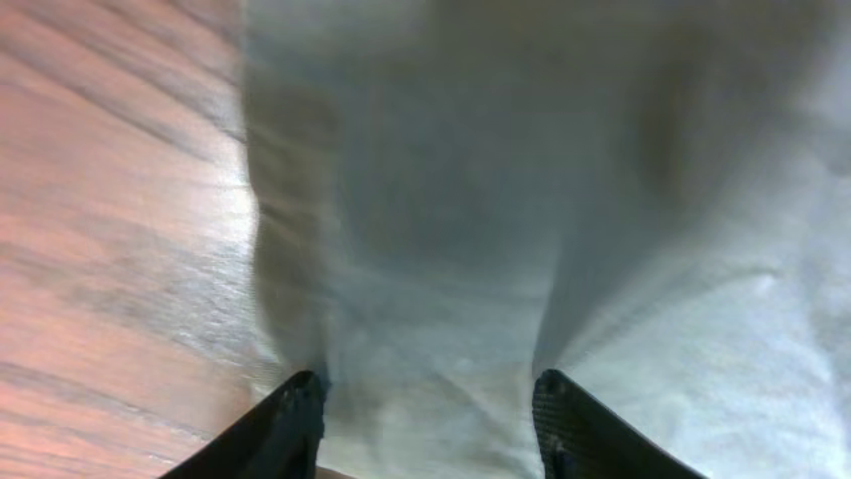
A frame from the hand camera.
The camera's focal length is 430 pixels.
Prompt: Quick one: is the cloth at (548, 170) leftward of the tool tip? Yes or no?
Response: no

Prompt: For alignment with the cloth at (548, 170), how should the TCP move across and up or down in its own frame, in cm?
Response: 2.5 cm to the right, 4.7 cm up

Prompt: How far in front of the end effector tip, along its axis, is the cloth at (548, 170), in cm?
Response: 1.3 cm

